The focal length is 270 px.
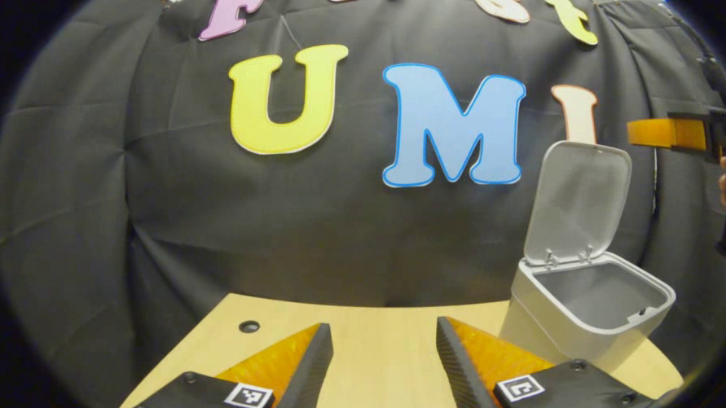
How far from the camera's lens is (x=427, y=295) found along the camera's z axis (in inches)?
26.80

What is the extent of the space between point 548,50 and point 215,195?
3.571ft

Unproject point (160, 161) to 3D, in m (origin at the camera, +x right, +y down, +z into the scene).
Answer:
(-0.602, -0.148, 0.594)

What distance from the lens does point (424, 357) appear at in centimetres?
47.7

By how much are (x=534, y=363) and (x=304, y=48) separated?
30.07 inches

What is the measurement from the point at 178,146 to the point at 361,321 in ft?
2.466

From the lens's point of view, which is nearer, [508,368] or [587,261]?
[508,368]

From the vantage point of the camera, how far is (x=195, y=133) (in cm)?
58.7

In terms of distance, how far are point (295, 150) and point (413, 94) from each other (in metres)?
0.320

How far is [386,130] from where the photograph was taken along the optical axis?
600 mm

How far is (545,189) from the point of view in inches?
11.64

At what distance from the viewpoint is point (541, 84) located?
1.780 feet

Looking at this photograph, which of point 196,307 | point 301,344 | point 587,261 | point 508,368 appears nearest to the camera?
point 508,368

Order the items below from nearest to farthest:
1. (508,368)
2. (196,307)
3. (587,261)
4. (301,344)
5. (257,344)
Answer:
1. (508,368)
2. (301,344)
3. (587,261)
4. (257,344)
5. (196,307)

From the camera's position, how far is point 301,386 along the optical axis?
0.072 metres

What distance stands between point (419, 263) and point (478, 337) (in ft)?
1.876

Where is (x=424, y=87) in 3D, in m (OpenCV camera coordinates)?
(0.145, -0.320, 0.558)

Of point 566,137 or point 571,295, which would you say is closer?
point 571,295

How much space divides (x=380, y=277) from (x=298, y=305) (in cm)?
26.8

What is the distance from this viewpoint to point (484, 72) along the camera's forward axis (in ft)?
1.795

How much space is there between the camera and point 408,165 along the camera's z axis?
0.596m

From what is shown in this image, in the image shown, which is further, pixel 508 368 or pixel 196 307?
pixel 196 307

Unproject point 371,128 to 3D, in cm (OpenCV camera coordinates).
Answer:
(2.0, -20.6, 59.8)
